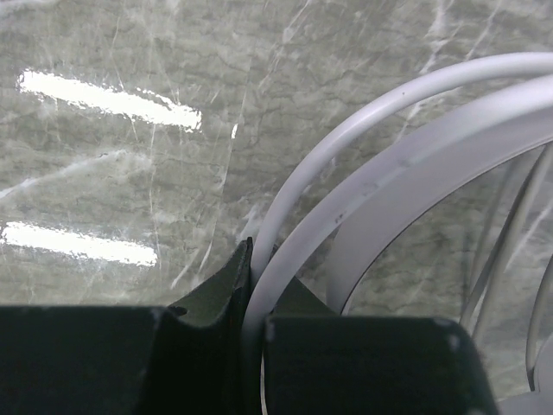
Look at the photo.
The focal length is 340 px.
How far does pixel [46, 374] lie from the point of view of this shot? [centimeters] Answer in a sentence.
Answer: Pixel [46, 374] sits about 3.1 cm away.
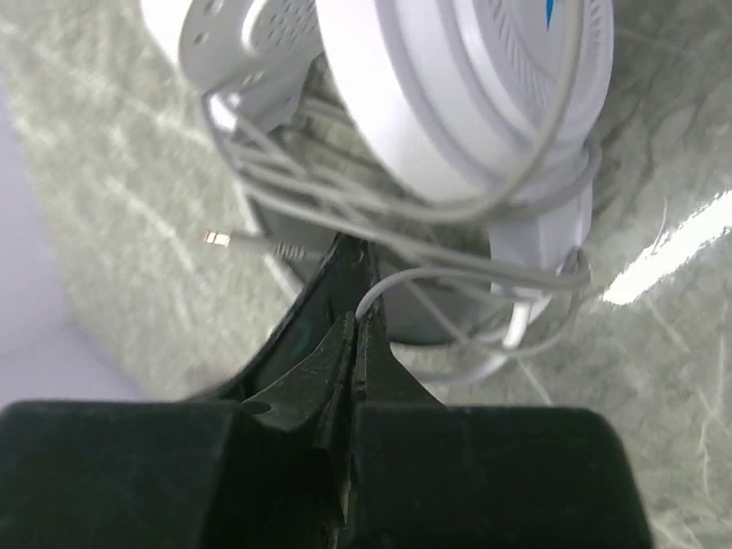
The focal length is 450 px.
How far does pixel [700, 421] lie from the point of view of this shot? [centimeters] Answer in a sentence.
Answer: Pixel [700, 421] sits about 20.1 cm away.
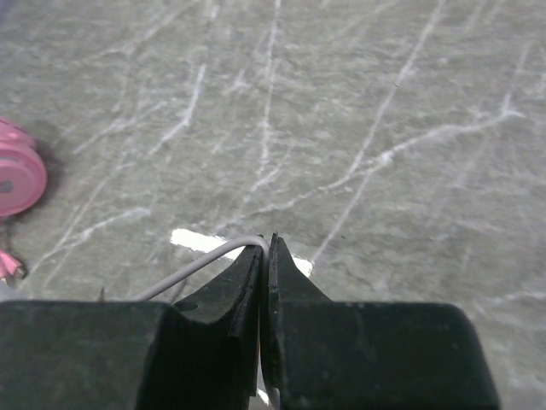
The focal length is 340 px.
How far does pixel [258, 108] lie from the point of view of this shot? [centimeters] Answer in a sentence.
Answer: Pixel [258, 108] sits about 43.6 cm away.
